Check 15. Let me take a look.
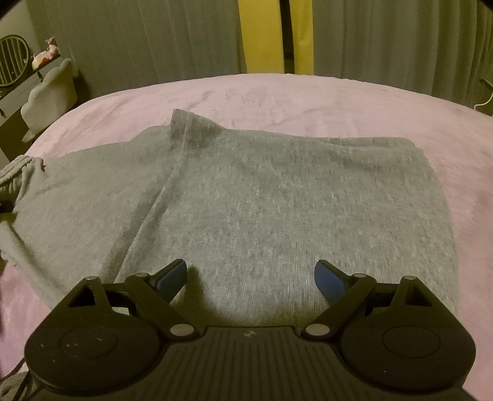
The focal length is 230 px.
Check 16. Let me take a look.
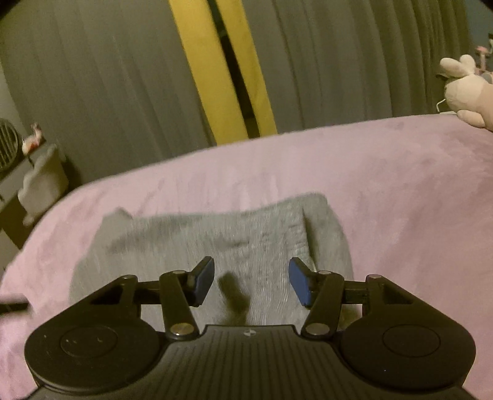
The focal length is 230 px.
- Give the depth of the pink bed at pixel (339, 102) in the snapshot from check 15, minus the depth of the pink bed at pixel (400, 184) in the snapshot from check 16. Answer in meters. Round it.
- 0.05 m.
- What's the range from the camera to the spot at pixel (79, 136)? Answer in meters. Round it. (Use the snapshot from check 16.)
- ~1.25 m.
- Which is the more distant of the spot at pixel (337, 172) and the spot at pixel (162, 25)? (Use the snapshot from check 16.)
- The spot at pixel (162, 25).
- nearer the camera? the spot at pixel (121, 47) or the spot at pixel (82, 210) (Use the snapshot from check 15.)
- The spot at pixel (82, 210).
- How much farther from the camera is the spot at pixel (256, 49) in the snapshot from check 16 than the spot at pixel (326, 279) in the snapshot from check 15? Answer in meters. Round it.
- 0.82 m.
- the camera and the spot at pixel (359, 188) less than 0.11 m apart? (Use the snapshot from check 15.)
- No.
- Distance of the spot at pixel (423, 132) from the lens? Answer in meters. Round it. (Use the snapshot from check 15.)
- ~0.31 m.
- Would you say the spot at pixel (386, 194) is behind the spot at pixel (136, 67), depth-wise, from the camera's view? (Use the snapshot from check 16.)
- No.
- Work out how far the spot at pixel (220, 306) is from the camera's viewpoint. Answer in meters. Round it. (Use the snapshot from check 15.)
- ~0.14 m.
